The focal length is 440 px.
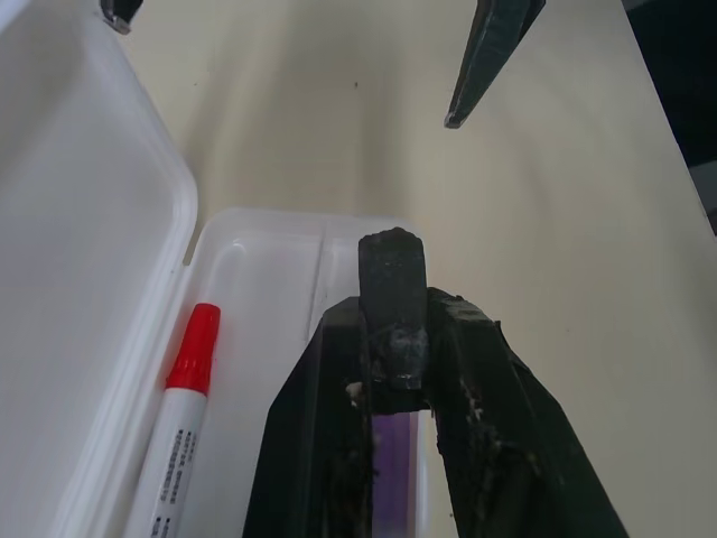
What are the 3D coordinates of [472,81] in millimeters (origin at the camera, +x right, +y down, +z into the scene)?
(25, -41, 95)

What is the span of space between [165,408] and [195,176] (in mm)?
117

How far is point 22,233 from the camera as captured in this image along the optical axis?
10.3 centimetres

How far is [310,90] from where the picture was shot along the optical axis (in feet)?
0.83

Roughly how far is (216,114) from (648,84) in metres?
0.26

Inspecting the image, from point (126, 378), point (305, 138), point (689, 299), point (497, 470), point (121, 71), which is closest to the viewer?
point (497, 470)

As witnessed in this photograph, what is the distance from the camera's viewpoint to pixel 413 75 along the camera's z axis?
10.36 inches

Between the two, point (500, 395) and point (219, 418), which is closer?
point (500, 395)

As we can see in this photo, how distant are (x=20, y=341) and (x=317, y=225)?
0.12m

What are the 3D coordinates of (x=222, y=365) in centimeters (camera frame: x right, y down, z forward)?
(-4.8, 3.4, 16.5)

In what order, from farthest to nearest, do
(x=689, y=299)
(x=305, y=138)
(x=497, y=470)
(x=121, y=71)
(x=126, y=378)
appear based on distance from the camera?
(x=305, y=138)
(x=689, y=299)
(x=126, y=378)
(x=121, y=71)
(x=497, y=470)

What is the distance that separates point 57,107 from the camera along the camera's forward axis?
108 mm

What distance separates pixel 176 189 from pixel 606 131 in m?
0.22

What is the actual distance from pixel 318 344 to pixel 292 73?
22.9cm

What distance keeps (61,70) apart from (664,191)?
0.833 ft

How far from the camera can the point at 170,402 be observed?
146mm

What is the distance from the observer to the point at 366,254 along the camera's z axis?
3.61 inches

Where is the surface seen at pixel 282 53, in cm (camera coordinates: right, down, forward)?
(-4.4, -13.4, 27.3)

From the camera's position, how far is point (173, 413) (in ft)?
0.48

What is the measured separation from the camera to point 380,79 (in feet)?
0.86

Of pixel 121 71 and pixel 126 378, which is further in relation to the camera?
pixel 126 378

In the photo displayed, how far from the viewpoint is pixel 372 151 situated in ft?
0.75
